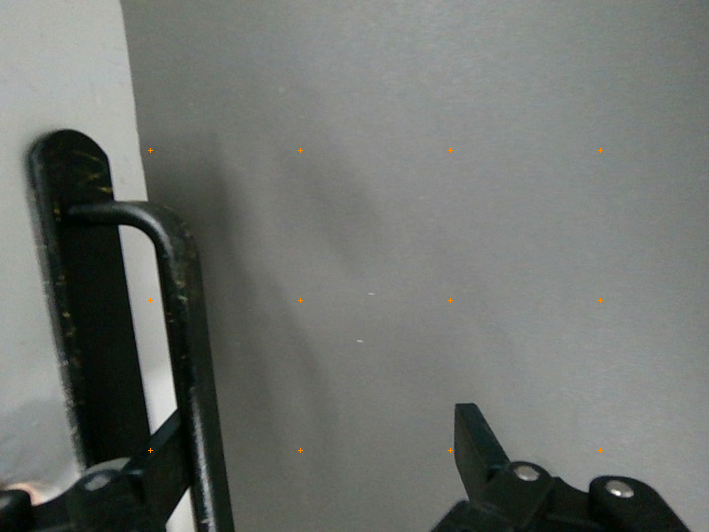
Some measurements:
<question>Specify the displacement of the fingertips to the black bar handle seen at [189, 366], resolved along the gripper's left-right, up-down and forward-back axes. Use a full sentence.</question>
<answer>To bring the fingertips to the black bar handle seen at [189, 366], the gripper must move 3.9 centimetres to the left, 3.7 centimetres up and 3.6 centimetres back.</answer>
